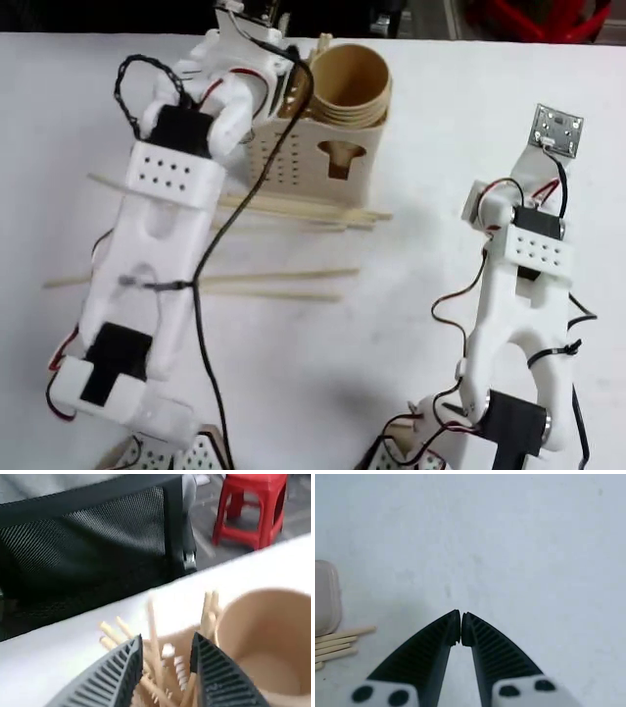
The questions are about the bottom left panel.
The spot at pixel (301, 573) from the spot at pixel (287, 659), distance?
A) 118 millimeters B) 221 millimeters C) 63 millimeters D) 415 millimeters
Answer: B
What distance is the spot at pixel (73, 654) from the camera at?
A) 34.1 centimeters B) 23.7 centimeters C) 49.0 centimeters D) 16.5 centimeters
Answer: A
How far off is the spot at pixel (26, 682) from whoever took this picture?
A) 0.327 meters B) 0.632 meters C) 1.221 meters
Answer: A
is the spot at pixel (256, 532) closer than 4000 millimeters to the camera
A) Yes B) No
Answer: A
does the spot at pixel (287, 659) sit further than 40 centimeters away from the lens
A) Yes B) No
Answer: B
